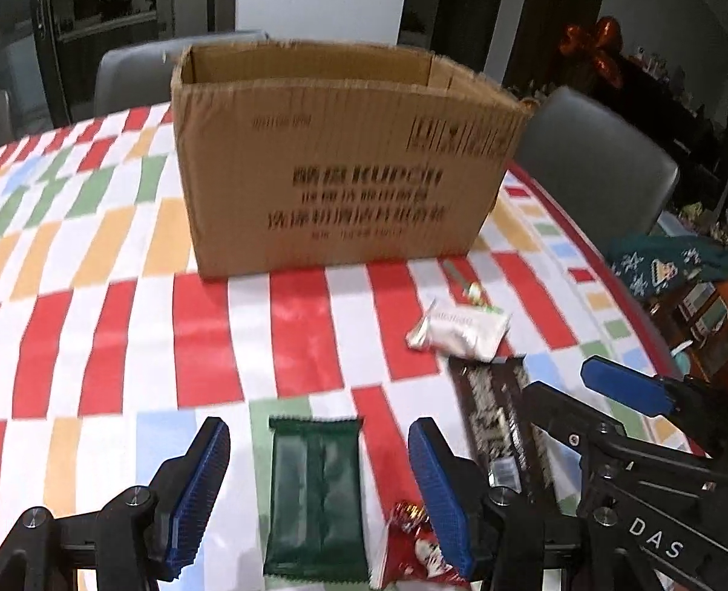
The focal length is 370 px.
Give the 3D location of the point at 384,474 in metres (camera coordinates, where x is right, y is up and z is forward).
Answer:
(0.014, -0.101, 0.193)

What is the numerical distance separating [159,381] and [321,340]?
0.111 meters

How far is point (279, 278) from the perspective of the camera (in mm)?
278

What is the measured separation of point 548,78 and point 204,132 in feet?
9.276

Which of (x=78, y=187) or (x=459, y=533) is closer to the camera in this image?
(x=459, y=533)

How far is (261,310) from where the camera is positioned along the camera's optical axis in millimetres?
255

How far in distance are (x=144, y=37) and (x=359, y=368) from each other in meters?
3.401

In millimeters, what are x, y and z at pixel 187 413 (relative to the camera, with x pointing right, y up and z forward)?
(-104, -69, 194)

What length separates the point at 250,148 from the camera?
0.193 meters

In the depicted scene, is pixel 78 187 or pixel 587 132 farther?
pixel 587 132

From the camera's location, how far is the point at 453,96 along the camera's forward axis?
20.2 cm

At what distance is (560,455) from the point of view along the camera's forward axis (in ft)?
0.714

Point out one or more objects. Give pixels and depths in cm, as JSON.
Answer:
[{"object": "green snack packet", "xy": [314, 500], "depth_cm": 16.3}, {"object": "striped tablecloth", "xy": [21, 342], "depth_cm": 19.3}, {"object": "cardboard box", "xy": [342, 173], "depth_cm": 22.6}]

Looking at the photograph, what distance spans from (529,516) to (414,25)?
379.1 cm

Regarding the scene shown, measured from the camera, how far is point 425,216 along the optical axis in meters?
0.276

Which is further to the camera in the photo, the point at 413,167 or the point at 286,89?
the point at 413,167

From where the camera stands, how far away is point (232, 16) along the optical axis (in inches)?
37.73

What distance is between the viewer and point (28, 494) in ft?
0.423
